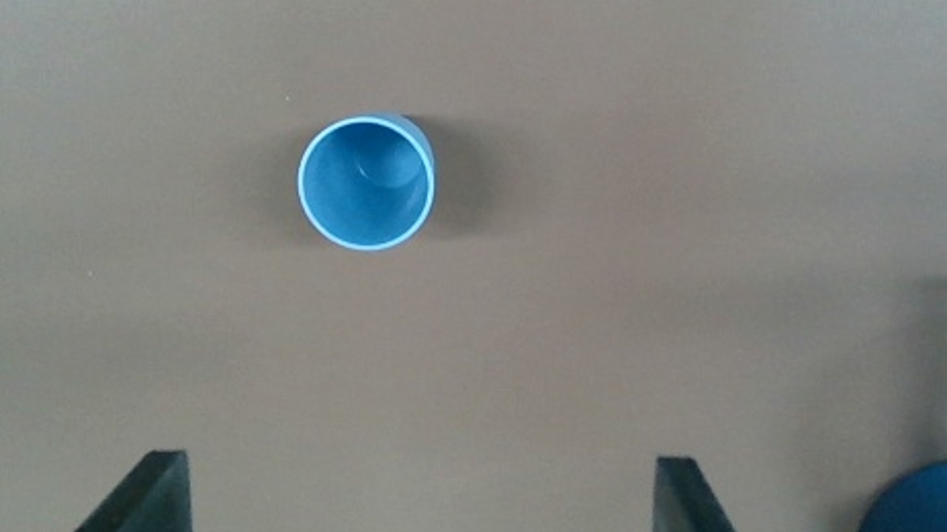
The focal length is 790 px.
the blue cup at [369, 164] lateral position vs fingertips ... 6.4 centimeters left
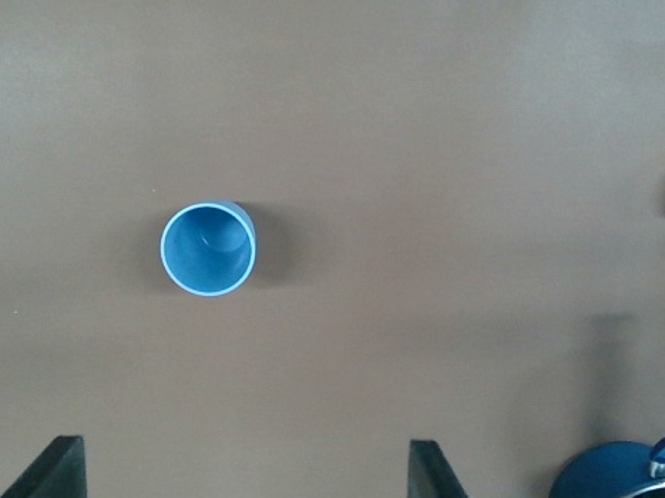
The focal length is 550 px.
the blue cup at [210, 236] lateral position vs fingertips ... 6.4 centimeters left
